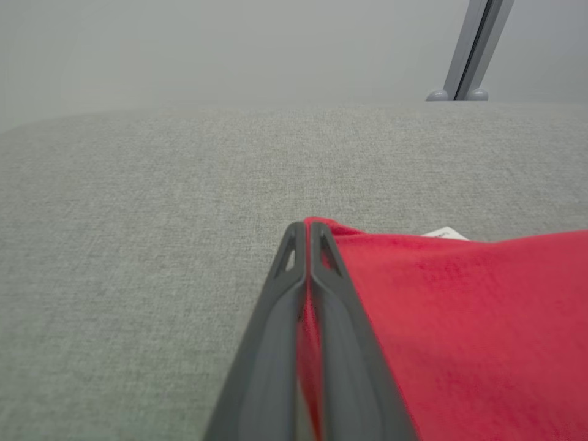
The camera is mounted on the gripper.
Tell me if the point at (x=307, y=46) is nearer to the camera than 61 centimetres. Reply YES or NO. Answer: YES
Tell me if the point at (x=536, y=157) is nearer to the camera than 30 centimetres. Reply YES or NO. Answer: YES
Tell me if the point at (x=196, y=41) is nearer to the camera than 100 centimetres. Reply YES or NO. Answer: YES
